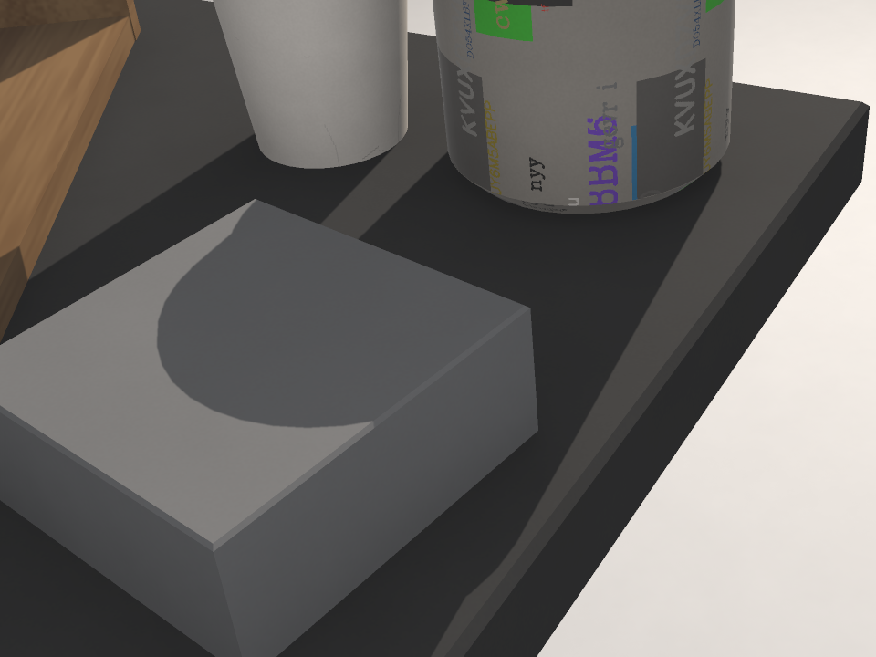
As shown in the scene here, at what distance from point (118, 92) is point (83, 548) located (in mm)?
236

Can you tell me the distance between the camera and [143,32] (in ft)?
1.62

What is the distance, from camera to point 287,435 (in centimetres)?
23.1

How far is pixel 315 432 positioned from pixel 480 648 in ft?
0.17

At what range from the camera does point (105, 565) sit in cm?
24.9

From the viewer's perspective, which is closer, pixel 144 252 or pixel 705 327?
pixel 705 327

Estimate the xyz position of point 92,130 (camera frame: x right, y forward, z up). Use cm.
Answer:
(-11.3, 42.2, 6.5)

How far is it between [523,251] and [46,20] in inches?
9.50

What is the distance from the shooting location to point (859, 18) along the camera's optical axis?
257.4 cm

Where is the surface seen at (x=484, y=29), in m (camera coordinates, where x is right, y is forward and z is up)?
(0.012, 0.324, 0.075)

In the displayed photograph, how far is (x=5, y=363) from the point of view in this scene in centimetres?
25.8

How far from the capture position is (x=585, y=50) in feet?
1.04

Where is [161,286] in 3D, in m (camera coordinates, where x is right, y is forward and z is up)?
(-0.059, 0.276, 0.009)

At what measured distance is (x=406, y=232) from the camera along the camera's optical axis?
0.35 m

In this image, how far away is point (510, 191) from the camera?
1.140ft

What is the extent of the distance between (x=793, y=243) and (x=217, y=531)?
20.3cm

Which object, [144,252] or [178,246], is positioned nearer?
[178,246]

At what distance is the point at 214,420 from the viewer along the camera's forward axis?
0.776 feet

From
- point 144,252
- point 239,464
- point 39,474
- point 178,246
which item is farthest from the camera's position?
point 144,252

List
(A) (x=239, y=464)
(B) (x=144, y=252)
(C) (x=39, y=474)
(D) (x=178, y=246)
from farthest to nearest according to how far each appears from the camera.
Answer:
1. (B) (x=144, y=252)
2. (D) (x=178, y=246)
3. (C) (x=39, y=474)
4. (A) (x=239, y=464)

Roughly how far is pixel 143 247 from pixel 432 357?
14.1cm

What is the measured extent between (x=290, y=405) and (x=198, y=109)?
217 mm
